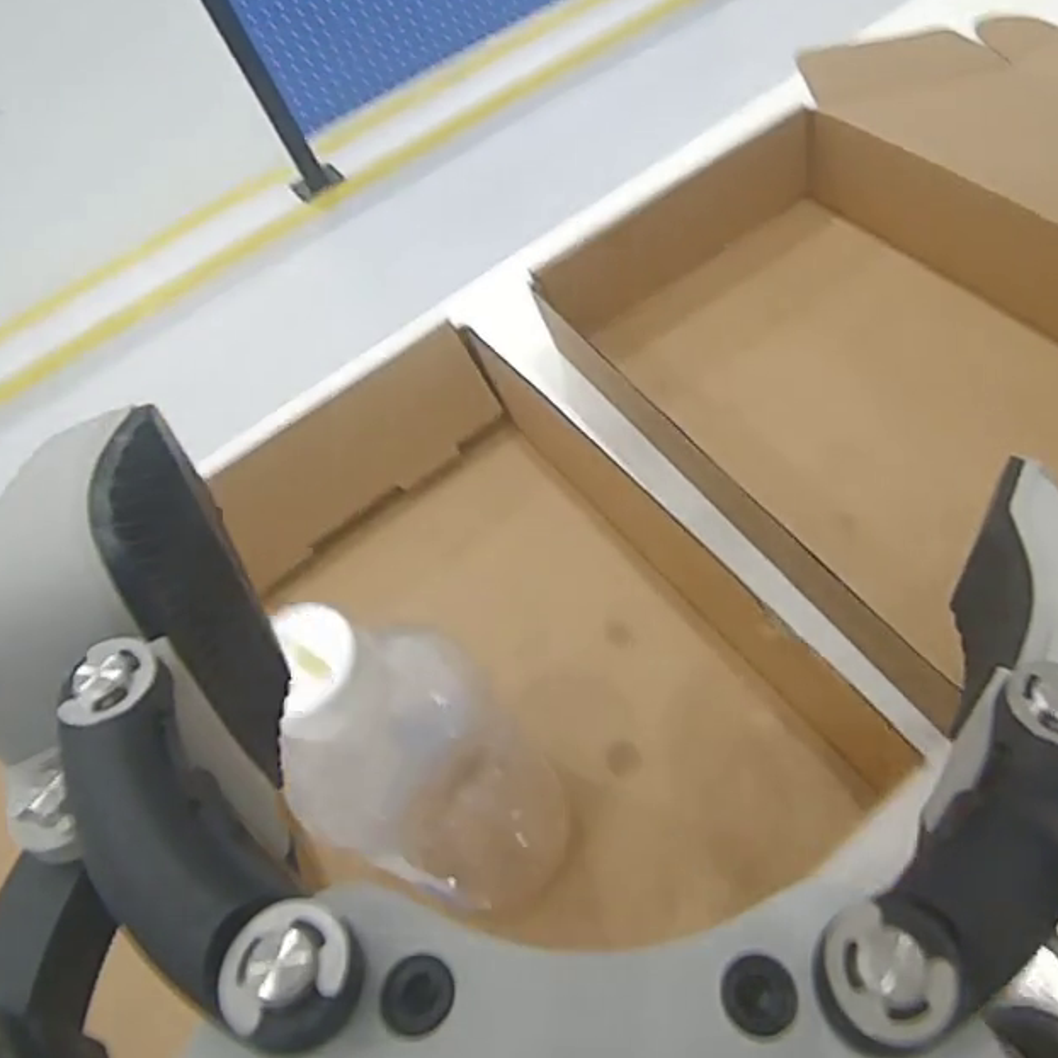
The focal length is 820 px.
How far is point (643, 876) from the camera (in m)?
0.317
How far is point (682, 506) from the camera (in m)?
0.419
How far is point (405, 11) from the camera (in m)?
2.266
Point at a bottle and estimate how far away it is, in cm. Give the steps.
Pixel: (403, 761)
Endpoints: (359, 854), (461, 652)
Apparent size = sqrt((461 - 359)^2 + (854 - 652)^2) = 226 px
Real size: about 6.4 cm
Depth = focal length * real size / apparent size = 820 * 6.4 / 226 = 23.2 cm
